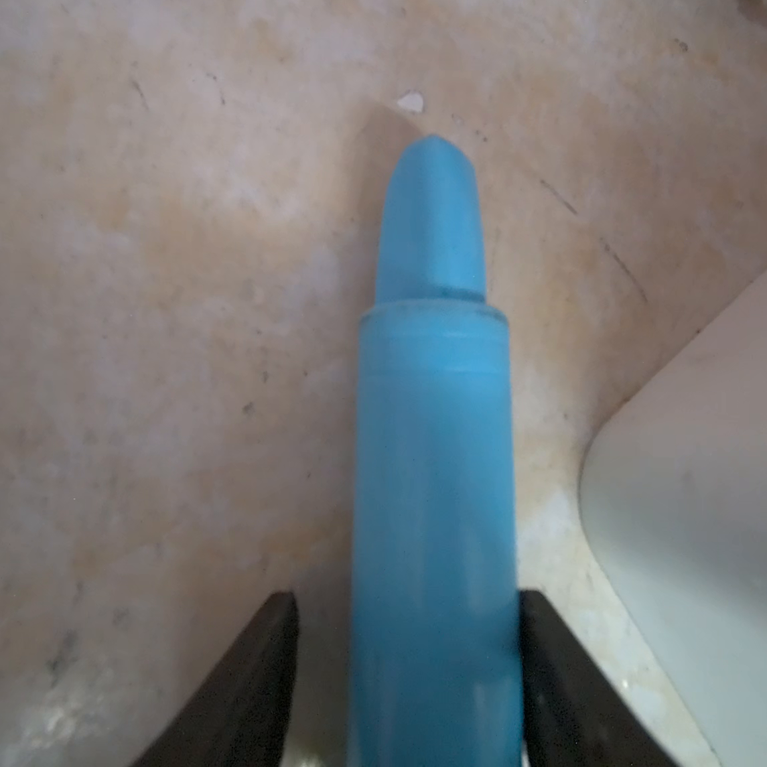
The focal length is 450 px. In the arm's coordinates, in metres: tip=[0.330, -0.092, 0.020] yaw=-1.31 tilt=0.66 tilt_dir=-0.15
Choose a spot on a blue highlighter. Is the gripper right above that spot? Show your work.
Blue highlighter: at (435, 485)
Where the gripper would land: (403, 616)
Error right in the picture ≈ -0.001 m
Error up in the picture ≈ 0.028 m
Picture right, in the arm's axes = (cos(yaw), sin(yaw)) = (cos(-1.31), sin(-1.31)) = (0.258, -0.966)
Picture up, in the arm's axes = (-sin(yaw), cos(yaw)) = (0.966, 0.258)
Move = error right * picture right + error up * picture up = -0.001 * (0.258, -0.966) + 0.028 * (0.966, 0.258) = (0.027, 0.008) m
New position = tip + move = (0.330, -0.092) + (0.027, 0.008) = (0.357, -0.084) m
Distance to move = sqrt(0.027^2 + 0.008^2) = 0.028 m
Lined up (within 0.02 m)? 0.028 >= 0.02, so no
